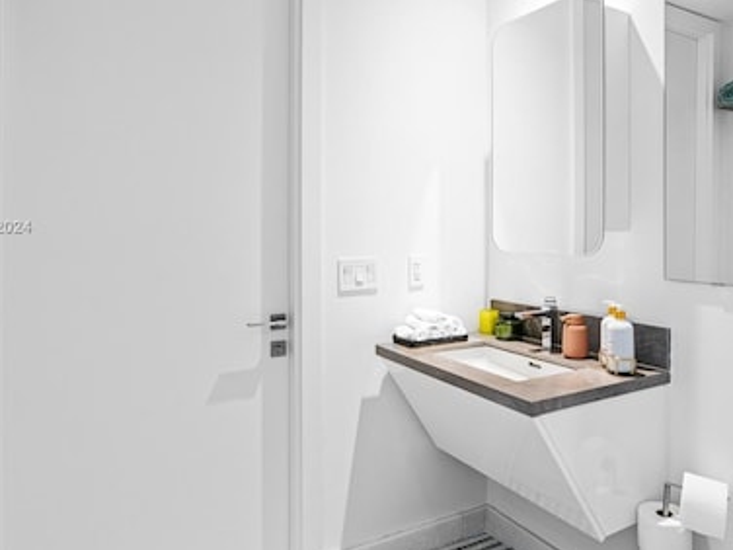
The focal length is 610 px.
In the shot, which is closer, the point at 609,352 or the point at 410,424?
the point at 609,352

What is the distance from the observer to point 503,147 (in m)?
2.13

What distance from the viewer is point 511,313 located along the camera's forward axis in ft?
7.46

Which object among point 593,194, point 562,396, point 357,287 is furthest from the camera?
point 357,287

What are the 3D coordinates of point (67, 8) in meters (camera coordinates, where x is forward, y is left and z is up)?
(1.71, 0.84, 0.75)

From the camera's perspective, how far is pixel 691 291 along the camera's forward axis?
5.42 feet

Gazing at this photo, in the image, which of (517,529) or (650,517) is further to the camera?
(517,529)

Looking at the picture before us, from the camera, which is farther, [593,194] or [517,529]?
[517,529]

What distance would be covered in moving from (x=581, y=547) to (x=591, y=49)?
162 cm

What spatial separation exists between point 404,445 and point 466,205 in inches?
37.3

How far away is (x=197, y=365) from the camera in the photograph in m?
1.97

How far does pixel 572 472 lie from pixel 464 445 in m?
0.48

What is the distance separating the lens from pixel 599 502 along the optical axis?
169 cm

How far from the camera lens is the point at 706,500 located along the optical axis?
59.8 inches

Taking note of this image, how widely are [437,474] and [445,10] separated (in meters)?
1.80

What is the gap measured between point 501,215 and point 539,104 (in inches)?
16.6

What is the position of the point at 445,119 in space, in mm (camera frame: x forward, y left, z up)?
(2290, -309, 602)

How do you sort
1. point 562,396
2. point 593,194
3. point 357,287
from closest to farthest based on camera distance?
point 562,396 → point 593,194 → point 357,287

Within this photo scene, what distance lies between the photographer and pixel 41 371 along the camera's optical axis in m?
1.77

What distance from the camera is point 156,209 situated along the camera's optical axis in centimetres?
187

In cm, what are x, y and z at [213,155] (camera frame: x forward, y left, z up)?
(193, 48, 38)

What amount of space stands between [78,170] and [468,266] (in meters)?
1.40

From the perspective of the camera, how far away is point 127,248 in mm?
1846
